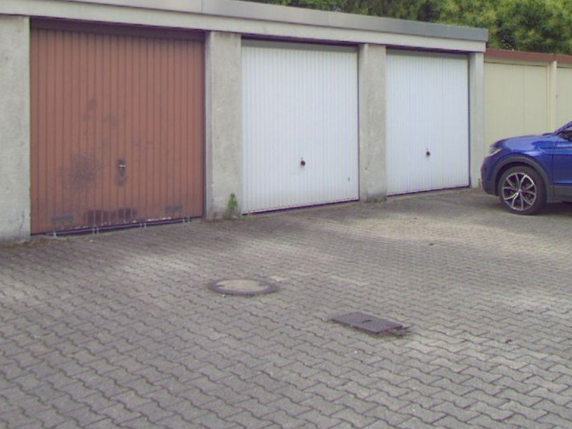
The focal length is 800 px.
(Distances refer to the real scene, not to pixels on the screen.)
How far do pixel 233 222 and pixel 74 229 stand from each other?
6.32ft

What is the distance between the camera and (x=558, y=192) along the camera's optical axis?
1108 cm

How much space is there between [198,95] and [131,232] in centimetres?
199

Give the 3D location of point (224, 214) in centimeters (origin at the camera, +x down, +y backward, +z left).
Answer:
(0, -1004, 78)

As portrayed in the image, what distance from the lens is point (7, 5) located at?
7649mm

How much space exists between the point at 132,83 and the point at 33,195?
1.73 m

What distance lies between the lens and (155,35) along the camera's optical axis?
9175 mm

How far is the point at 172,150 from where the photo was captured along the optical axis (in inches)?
375

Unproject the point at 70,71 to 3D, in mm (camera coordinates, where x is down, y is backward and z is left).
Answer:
(-1479, -8409, 2338)

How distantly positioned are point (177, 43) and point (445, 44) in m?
5.48

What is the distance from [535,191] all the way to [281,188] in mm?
3462

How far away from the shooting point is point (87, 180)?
8.70 m

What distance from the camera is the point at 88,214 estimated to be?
28.7 feet

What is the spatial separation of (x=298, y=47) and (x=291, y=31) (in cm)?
40

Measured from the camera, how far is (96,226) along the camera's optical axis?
880 centimetres

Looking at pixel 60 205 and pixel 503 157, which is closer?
pixel 60 205

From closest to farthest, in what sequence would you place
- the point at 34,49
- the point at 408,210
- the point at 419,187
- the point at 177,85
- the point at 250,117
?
the point at 34,49, the point at 177,85, the point at 250,117, the point at 408,210, the point at 419,187

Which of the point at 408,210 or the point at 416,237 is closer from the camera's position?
the point at 416,237

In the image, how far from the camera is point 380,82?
12083mm

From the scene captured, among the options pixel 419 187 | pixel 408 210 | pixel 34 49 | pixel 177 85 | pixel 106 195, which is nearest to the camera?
pixel 34 49

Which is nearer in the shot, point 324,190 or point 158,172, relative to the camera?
point 158,172

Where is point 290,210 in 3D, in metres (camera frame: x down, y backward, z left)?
(-0.06, -10.89, -0.04)

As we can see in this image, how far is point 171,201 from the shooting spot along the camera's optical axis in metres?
9.60
